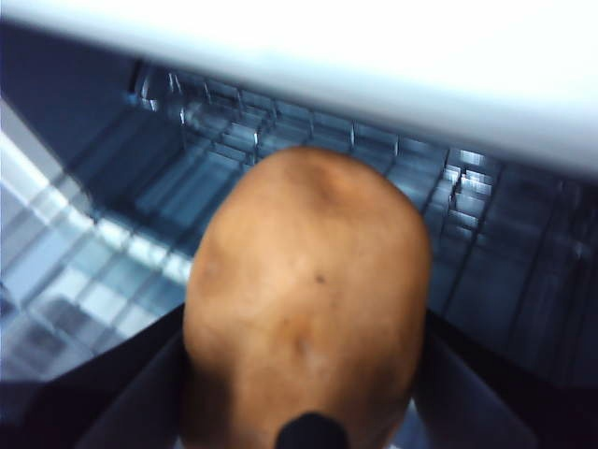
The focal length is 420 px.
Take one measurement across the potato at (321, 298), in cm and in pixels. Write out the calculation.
True size ~ 5.6 cm
Edges: (186, 297), (425, 299)
Size in the image = sqrt((425 - 186)**2 + (299 - 297)**2) = 239 px
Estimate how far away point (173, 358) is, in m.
0.100
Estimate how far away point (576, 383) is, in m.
0.201
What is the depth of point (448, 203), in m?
0.269
